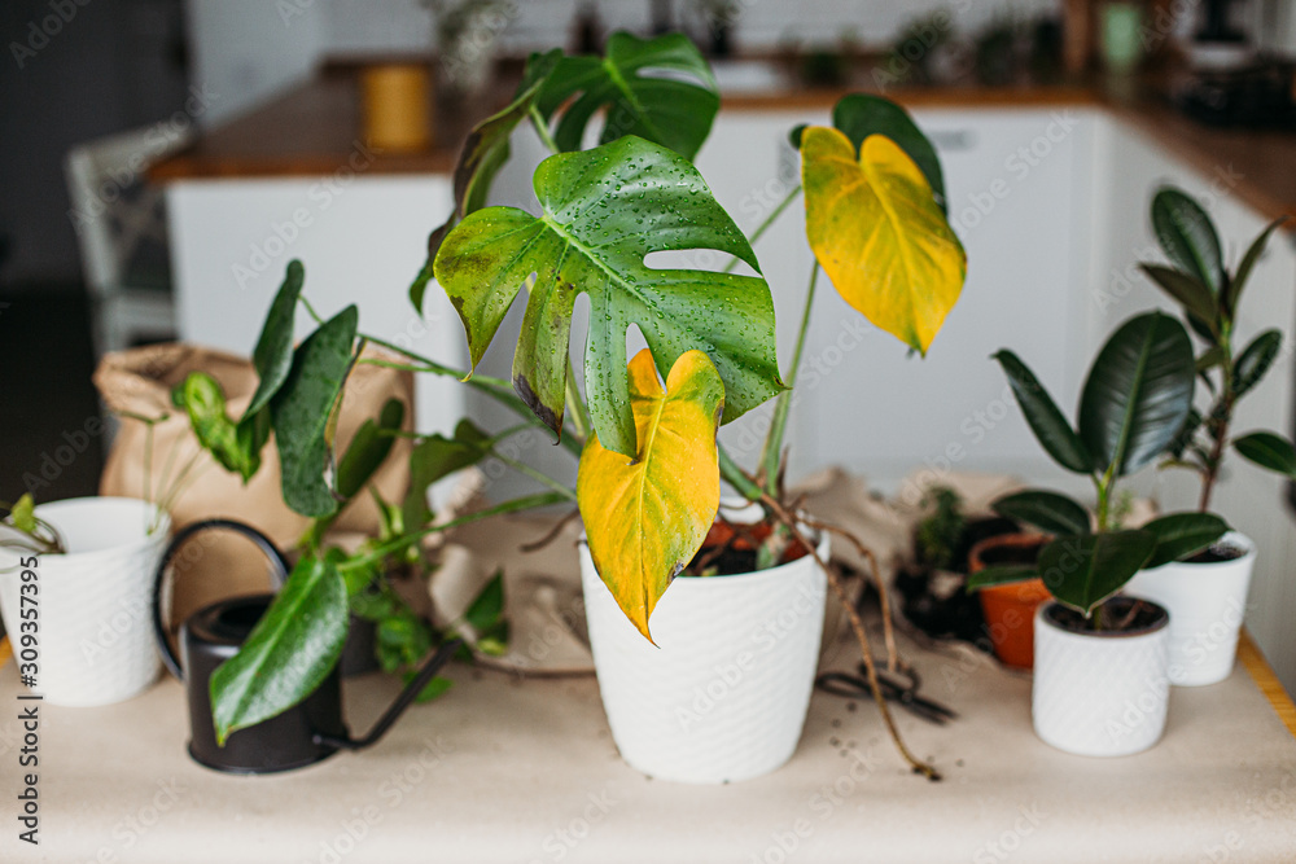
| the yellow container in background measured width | 16 cm |
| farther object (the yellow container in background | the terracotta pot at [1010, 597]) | The yellow container in background |
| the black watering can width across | 22 cm |
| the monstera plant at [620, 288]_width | 70 cm |
